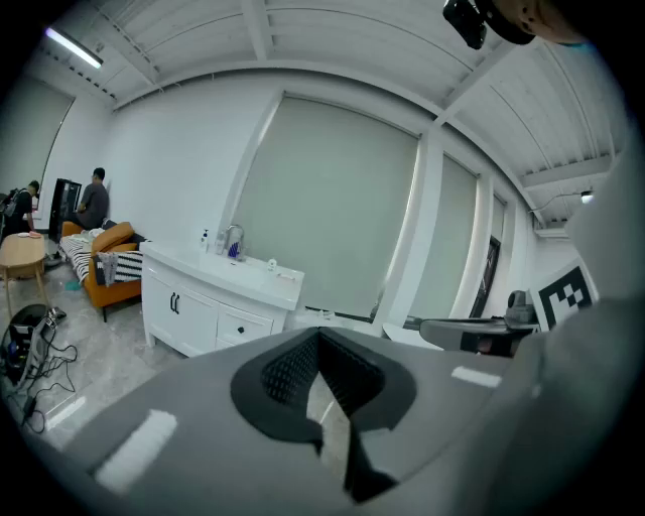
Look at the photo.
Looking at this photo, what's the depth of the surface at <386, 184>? Close to 136 centimeters.
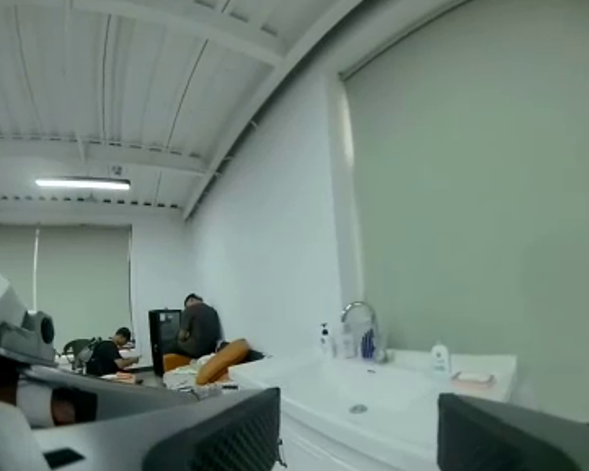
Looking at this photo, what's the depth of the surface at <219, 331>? Close to 273 centimeters.
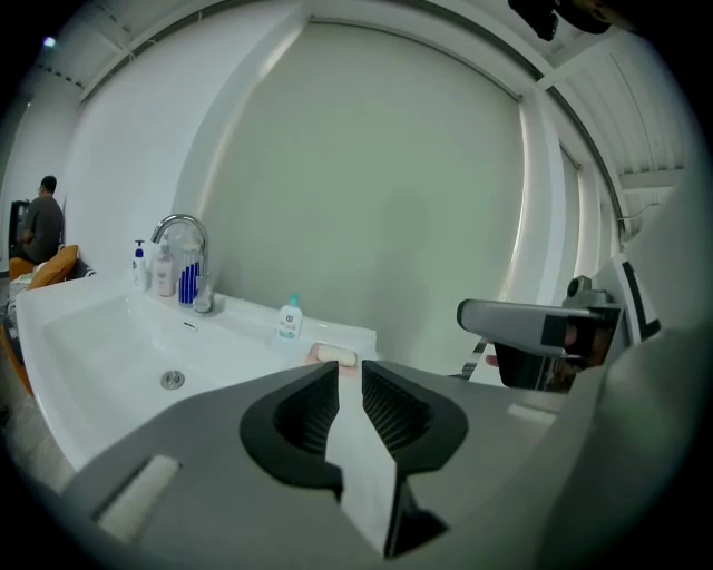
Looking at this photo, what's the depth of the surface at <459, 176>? Close to 64 centimeters.
